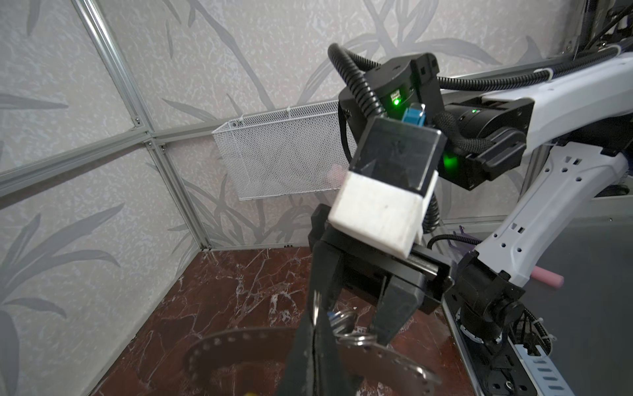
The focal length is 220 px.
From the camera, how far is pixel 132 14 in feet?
1.724

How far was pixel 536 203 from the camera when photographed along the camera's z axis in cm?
31.3

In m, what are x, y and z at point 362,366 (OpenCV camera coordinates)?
(0.026, 0.087, 0.122)

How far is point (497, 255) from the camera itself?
1.089 feet

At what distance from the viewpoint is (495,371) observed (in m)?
0.350

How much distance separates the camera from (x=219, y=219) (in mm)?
783

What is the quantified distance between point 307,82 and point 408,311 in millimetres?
537

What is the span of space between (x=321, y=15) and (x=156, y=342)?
2.554 ft

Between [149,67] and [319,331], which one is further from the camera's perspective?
[149,67]

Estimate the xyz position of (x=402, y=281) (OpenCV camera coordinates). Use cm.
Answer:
(5.2, 4.7, 13.3)

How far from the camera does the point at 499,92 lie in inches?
9.45

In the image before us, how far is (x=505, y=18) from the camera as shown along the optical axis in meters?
0.447

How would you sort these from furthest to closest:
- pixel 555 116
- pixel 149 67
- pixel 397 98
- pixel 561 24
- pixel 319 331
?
1. pixel 149 67
2. pixel 561 24
3. pixel 555 116
4. pixel 397 98
5. pixel 319 331

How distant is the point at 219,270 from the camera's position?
66.8 cm

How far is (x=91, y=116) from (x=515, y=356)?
0.960 meters

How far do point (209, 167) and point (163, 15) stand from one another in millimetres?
357

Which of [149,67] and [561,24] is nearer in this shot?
[561,24]

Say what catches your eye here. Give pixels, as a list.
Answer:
- keyring [233, 343]
